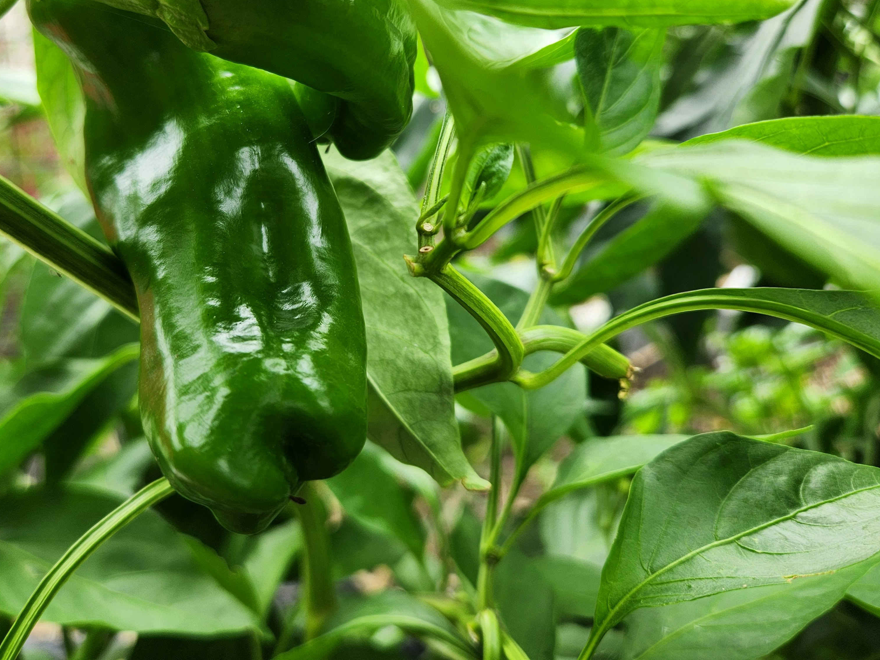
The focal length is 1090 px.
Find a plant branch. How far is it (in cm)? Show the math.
Pixel: (542, 344)
Opposite edges: (454, 366), (623, 355)
Size in pixels = sqrt((623 - 454)**2 + (366 - 355)**2) = 169 px
Actual size ~ 3.9 cm
Distance = focal length * actual size / size in pixels = 1090 * 3.9 / 169 = 25.2 cm
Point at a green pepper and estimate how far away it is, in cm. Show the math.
Pixel: (223, 264)
Opposite edges: (142, 16), (295, 489)
Size in pixels = sqrt((295 - 142)**2 + (489 - 16)**2) = 497 px
Actual size ~ 10.0 cm
Distance = focal length * actual size / size in pixels = 1090 * 10.0 / 497 = 21.9 cm
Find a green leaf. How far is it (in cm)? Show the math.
Pixel: (401, 323)
Opposite edges: (364, 161), (442, 482)
Size in pixels = sqrt((442 - 364)**2 + (482 - 161)**2) = 330 px
Actual size ~ 7.4 cm
Distance = focal length * actual size / size in pixels = 1090 * 7.4 / 330 = 24.4 cm
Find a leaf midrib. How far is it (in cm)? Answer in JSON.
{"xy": [733, 540], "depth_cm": 23.5}
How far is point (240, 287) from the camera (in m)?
0.21
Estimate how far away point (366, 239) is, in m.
0.26
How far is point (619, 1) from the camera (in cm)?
17.8
